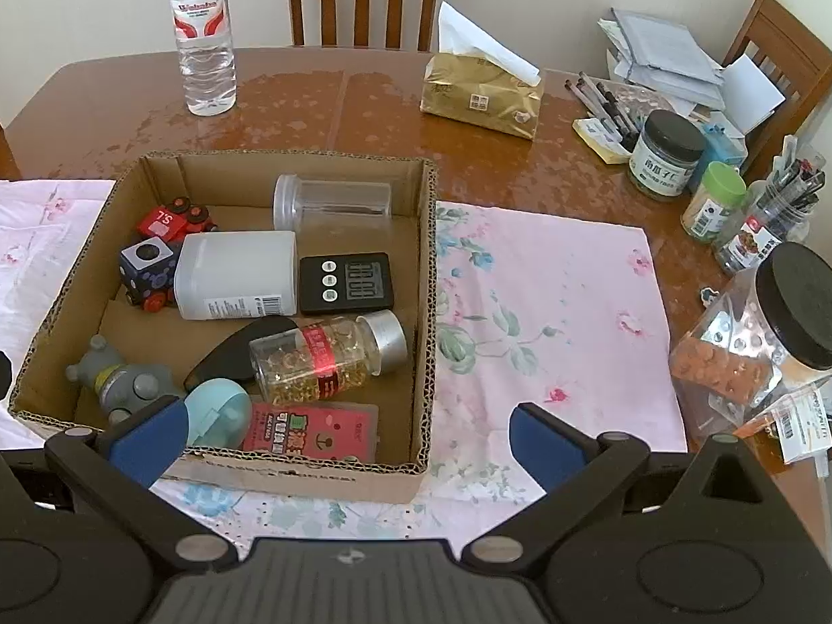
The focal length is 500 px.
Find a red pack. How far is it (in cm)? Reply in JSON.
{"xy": [311, 428], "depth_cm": 30.5}
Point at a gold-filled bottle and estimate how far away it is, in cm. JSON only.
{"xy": [327, 354], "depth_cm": 28.9}
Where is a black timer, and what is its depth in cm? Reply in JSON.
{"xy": [345, 284], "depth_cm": 37.1}
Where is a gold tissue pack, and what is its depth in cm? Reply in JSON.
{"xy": [481, 93], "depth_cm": 49.5}
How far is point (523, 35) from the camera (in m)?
1.19
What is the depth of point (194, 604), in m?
0.04
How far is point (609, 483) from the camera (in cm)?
6.9
